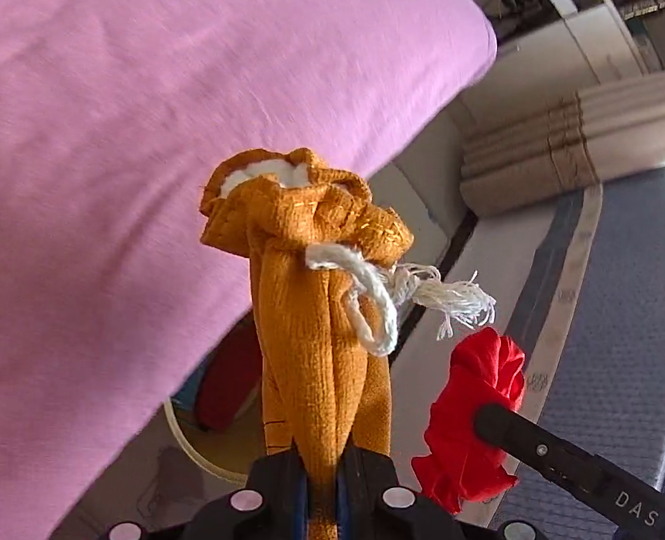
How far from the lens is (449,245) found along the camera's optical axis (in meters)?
1.150

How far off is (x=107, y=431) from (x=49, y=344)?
6.6cm

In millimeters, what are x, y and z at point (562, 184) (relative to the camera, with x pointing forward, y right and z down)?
(894, 605, -247)

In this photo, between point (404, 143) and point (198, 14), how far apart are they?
0.237 m

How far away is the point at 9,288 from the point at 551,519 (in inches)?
22.41

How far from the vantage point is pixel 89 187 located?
0.647ft

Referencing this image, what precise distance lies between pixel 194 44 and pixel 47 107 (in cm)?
11.6

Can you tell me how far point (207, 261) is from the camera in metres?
0.236

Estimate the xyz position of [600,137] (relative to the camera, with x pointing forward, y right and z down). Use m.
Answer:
(0.784, 0.675, -0.365)

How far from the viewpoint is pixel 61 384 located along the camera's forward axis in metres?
0.171

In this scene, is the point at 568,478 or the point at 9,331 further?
the point at 9,331

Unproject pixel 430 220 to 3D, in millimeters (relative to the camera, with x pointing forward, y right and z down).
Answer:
(1121, 287, -149)

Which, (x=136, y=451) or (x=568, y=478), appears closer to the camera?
(x=568, y=478)

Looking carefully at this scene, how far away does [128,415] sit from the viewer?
0.205 m

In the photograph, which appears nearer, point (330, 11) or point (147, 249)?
point (147, 249)

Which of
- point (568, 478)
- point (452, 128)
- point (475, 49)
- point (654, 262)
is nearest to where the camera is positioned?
point (568, 478)

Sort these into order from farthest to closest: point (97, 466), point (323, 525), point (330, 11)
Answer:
point (330, 11) → point (97, 466) → point (323, 525)

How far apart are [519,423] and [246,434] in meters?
0.597

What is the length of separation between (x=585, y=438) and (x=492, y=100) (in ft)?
3.573

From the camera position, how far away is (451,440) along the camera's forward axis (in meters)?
0.170

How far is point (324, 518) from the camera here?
86 mm

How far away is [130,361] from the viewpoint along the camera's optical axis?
0.660 feet

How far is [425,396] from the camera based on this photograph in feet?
2.444
